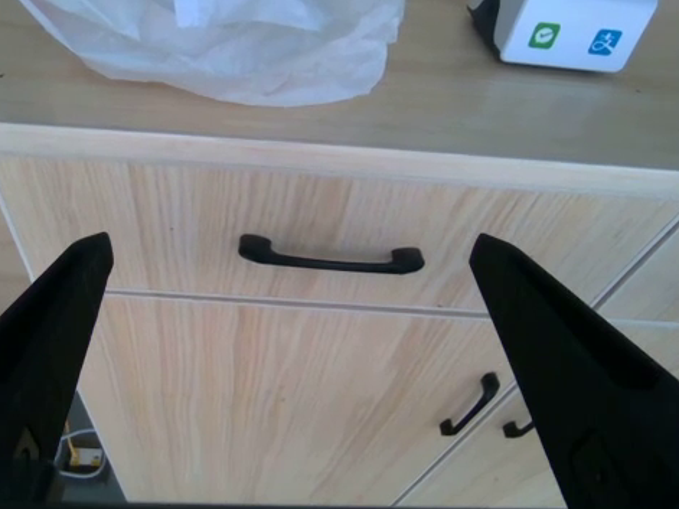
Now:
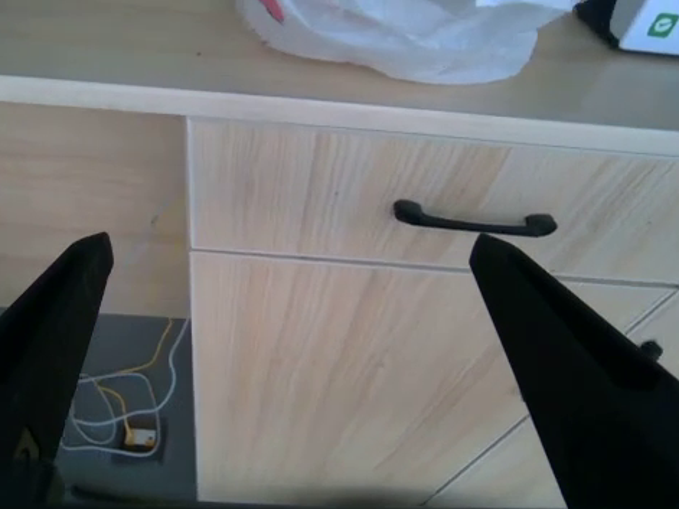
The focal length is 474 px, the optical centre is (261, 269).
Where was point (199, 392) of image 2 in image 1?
[98, 426]
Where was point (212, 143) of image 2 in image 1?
[15, 177]
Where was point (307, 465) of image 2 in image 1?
[237, 493]
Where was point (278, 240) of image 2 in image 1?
[125, 276]
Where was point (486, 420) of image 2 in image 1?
[411, 451]
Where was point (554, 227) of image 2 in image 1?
[422, 262]
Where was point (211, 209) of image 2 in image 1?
[40, 246]
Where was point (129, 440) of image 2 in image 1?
[73, 460]
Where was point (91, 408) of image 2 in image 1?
hidden
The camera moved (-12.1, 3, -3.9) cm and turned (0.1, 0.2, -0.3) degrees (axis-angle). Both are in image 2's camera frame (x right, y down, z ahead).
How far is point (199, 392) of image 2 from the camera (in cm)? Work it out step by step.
In image 1: (98, 426)
Lens distortion: small
Without the rotation = (98, 426) rotated by (-0.1, -0.2, 0.3) degrees = (95, 426)
Parallax in x = 95 - 199 = -104 px
Pixels from centre = 95 - 261 = -166 px
Depth = (focal length * move right - pixels from centre * move ahead) / parallax = (474 * (-12.1) - (-166) * (-3.9)) / (-104) = (-5735.4 - 647.4) / (-104) = -6382.8 / (-104) = 61.4 cm
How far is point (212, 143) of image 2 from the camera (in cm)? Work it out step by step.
In image 1: (15, 177)
Lens distortion: small
Without the rotation = (15, 177) rotated by (-0.1, -0.2, 0.3) degrees = (13, 176)
Parallax in x = 13 - 212 = -199 px
Pixels from centre = 13 - 261 = -248 px
Depth = (focal length * move right - pixels from centre * move ahead) / parallax = (474 * (-12.1) - (-248) * (-3.9)) / (-199) = (-5735.4 - 967.2) / (-199) = -6702.6 / (-199) = 33.7 cm
